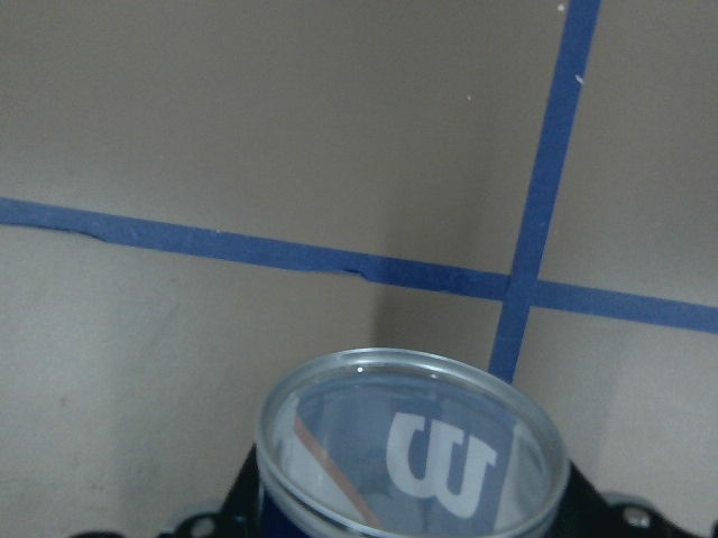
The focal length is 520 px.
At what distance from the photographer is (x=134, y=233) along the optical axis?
7.00 inches

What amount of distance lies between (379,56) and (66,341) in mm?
147

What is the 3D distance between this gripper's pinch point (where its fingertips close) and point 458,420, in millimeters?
21

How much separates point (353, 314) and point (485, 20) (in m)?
0.106

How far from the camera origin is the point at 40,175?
173 millimetres

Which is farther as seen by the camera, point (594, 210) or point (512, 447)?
point (594, 210)

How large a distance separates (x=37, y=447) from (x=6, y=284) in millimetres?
63

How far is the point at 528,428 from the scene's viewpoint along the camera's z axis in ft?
0.535

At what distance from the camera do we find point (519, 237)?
18.1 centimetres

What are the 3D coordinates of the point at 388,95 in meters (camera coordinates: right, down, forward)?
(0.009, -0.057, 0.170)

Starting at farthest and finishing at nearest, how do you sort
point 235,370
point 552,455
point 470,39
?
point 235,370 > point 470,39 > point 552,455

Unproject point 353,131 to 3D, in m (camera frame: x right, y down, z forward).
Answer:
(-0.002, -0.046, 0.173)

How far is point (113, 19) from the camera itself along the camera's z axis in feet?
0.537

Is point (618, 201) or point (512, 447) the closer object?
point (512, 447)

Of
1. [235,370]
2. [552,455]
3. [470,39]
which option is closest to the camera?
[552,455]

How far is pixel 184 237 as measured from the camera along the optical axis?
0.179 m

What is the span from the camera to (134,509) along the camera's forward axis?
0.200 meters

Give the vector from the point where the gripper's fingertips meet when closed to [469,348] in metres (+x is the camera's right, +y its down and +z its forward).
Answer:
(0.027, -0.030, 0.029)

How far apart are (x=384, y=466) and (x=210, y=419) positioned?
2.89 inches

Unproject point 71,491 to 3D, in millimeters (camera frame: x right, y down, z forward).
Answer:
(-110, 84, 198)

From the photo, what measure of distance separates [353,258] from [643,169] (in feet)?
0.339

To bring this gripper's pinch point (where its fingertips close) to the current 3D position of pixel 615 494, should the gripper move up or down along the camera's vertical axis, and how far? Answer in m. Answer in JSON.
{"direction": "down", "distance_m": 0.030}

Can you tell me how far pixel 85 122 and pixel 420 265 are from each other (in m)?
0.121

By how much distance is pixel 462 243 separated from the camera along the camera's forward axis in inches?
7.14

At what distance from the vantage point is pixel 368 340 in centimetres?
18.8

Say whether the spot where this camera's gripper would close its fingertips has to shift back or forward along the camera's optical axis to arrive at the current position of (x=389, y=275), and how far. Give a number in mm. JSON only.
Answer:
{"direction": "forward", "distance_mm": 23}
